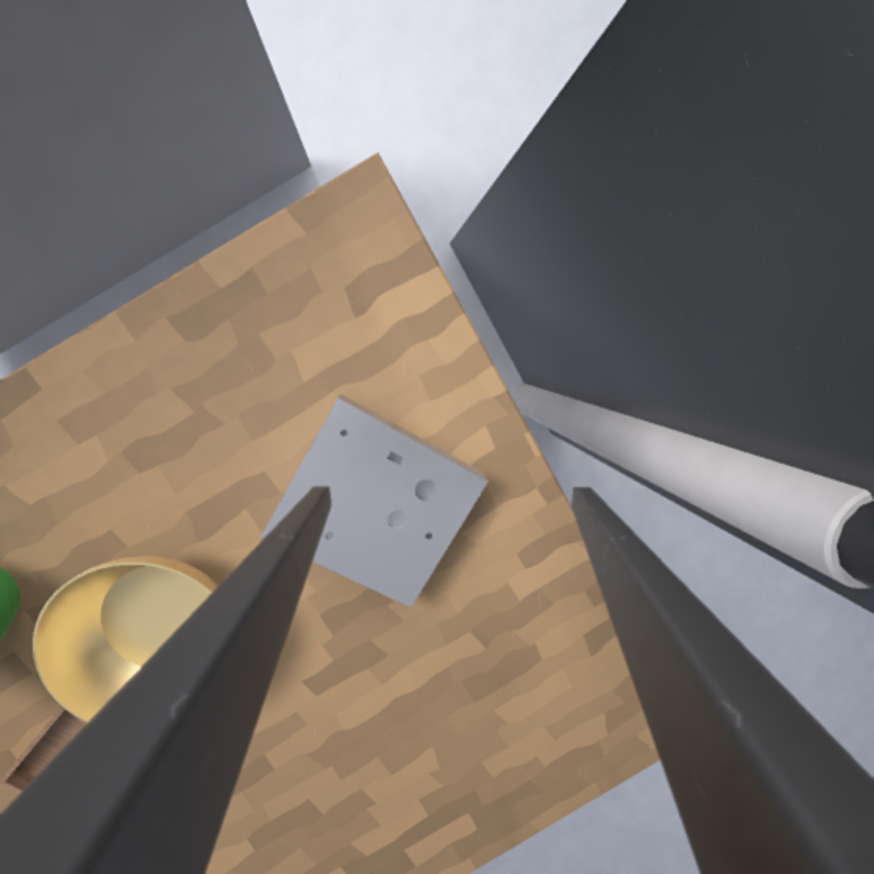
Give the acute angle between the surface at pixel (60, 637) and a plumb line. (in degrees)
24 degrees

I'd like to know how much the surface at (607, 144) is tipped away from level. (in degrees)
90 degrees

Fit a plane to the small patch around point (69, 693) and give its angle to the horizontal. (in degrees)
78 degrees

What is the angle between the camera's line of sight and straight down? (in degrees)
13 degrees

